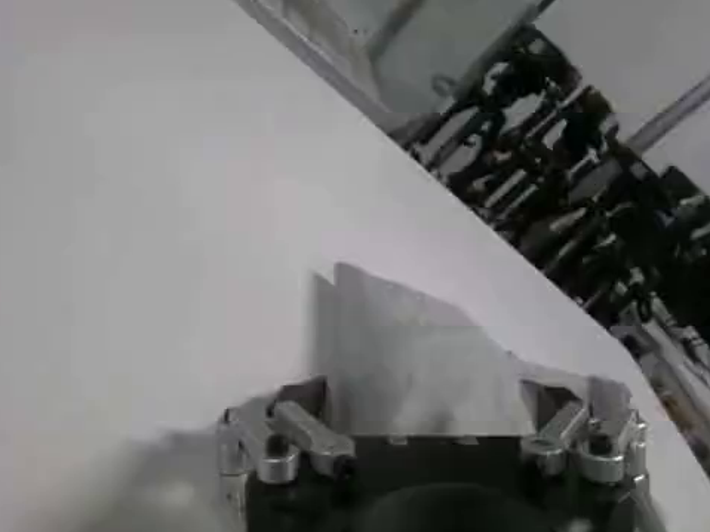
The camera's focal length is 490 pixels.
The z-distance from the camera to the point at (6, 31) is 239 mm.
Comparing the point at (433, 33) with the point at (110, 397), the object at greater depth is the point at (433, 33).
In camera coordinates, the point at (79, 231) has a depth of 193 mm.
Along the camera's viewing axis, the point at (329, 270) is 306 mm out.
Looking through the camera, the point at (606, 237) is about 1468 mm away.
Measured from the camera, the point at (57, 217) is 190 mm away.
